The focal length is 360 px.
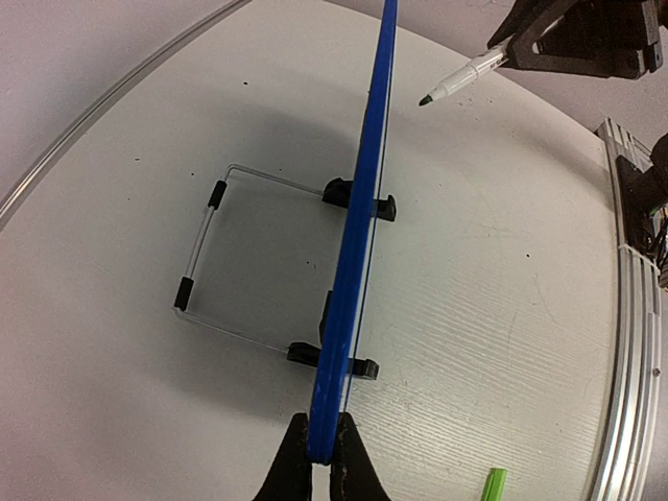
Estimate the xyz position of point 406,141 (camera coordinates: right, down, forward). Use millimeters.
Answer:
(99, -125, 414)

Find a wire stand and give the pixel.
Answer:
(217, 195)

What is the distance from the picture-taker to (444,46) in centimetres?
57.3

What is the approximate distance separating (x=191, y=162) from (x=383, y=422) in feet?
1.040

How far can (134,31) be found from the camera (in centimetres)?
40.2

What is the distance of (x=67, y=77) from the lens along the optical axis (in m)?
0.338

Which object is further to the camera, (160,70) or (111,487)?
(160,70)

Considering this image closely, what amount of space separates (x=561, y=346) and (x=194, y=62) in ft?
1.933

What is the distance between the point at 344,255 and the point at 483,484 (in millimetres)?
302

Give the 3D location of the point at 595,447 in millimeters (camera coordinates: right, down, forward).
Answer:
(296, 222, 266)

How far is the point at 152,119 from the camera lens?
38.1 cm

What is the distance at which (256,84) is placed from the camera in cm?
42.8

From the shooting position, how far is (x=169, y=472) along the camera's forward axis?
223mm

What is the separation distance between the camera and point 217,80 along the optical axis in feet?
1.391

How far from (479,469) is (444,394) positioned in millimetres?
82

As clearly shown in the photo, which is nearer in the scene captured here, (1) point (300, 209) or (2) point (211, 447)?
(2) point (211, 447)

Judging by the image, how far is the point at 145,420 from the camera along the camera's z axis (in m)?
0.239

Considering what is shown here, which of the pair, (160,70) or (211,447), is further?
(160,70)
